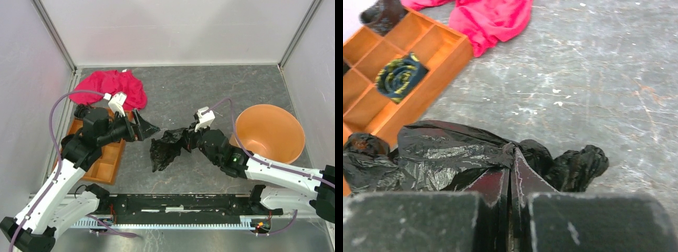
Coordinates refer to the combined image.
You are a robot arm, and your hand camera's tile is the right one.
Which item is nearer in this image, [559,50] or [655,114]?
[655,114]

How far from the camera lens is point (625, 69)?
36.0 centimetres

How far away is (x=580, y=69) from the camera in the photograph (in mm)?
378

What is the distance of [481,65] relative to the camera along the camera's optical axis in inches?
17.13

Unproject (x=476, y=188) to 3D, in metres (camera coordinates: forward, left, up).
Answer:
(0.083, 0.013, -0.023)

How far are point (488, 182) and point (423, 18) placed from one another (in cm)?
47.9

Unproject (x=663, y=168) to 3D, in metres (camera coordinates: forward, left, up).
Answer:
(0.289, -0.199, -0.055)

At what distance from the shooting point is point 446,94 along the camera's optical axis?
0.425m

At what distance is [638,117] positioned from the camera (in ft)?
1.059

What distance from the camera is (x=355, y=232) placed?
0.031 m

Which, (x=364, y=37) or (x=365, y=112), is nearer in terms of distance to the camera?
(x=365, y=112)

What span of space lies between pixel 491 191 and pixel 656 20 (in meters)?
0.448

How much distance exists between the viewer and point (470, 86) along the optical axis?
418mm

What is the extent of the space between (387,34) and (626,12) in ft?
1.538

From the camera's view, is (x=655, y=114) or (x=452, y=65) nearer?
(x=655, y=114)

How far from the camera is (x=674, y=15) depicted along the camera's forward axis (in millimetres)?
380

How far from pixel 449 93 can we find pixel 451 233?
41.4 centimetres
